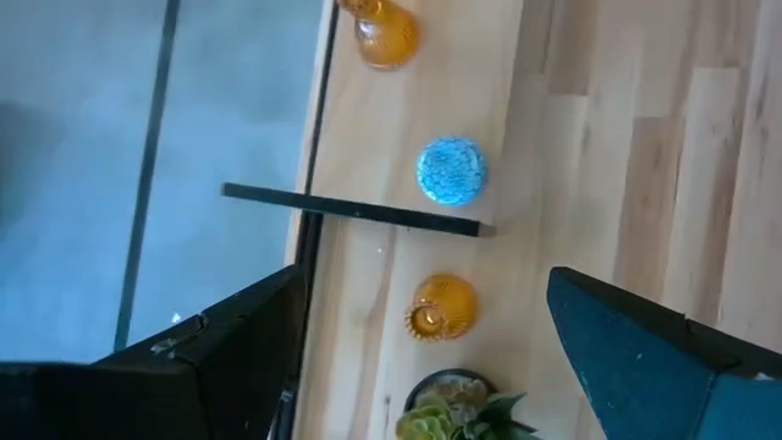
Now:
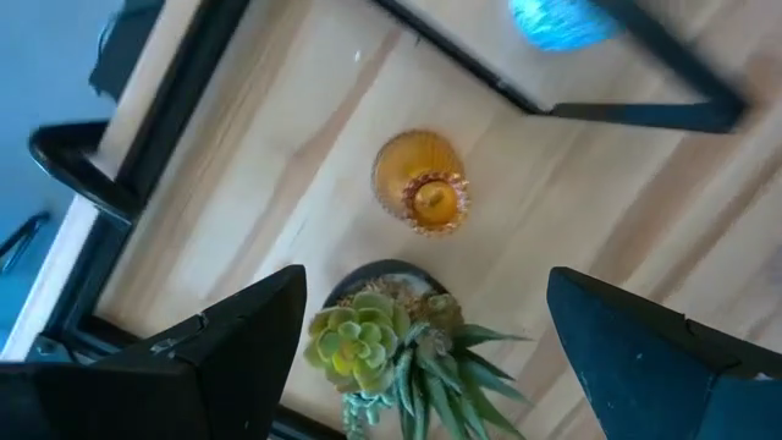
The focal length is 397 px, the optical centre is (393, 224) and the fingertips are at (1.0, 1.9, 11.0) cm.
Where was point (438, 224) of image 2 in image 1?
[441, 332]
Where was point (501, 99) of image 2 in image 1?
[472, 237]
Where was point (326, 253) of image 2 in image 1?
[408, 381]
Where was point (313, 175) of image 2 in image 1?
[381, 331]
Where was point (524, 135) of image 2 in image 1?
[503, 247]
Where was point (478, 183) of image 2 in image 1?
[487, 292]
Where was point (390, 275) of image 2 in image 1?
[441, 379]
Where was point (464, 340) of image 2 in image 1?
[500, 411]
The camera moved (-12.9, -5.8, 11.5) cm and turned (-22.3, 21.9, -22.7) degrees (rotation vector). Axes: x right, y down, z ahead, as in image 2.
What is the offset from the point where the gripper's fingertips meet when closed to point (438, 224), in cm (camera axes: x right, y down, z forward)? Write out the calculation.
In image 1: (441, 332)
Lens distortion: small
With the camera's turn undone = (441, 332) rotated by (22.3, -21.9, 22.7) degrees = (274, 157)
Disparity in x = 274 − 438 = -164 px
Pixels from centre = 274 − 393 = -119 px
Depth = (focal length × move right − pixels from centre × move ahead) / disparity = (397 × (-12.9) − (-119) × 11.5) / (-164) = (-5121.3 − (-1368.5)) / (-164) = -3752.8 / (-164) = 22.9 cm
Right of the camera = (x − centre x) × depth / focal length = (438 − 393) × 22.9 / 397 = 2.6 cm
Down from the camera = (y − centre y) × depth / focal length = (224 − 224) × 22.9 / 397 = 0.0 cm
From the fingertips = (right, down, depth) − fingertips = (2.6, 0.0, 22.9) − (1.0, 1.9, 11.0) = (1.6, -1.9, 11.9) cm
Between the fingers? no
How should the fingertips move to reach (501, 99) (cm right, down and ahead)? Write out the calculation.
In image 1: (472, 237)
Lens distortion: small
With the camera's turn undone = (472, 237) rotated by (22.3, -21.9, 22.7) degrees = (341, 79)
Disparity in x = 341 − 501 = -160 px
Pixels from centre = 341 − 393 = -52 px
Depth = (focal length × move right − pixels from centre × move ahead) / disparity = (397 × (-12.9) − (-52) × 11.5) / (-160) = (-5121.3 − (-598)) / (-160) = -4523.3 / (-160) = 28.3 cm
Right of the camera = (x − centre x) × depth / focal length = (501 − 393) × 28.3 / 397 = 7.7 cm
Down from the camera = (y − centre y) × depth / focal length = (99 − 224) × 28.3 / 397 = -8.9 cm
From the fingertips = (right, down, depth) − fingertips = (7.7, -8.9, 28.3) − (1.0, 1.9, 11.0) = (6.7, -10.8, 17.3) cm
Between the fingers? no
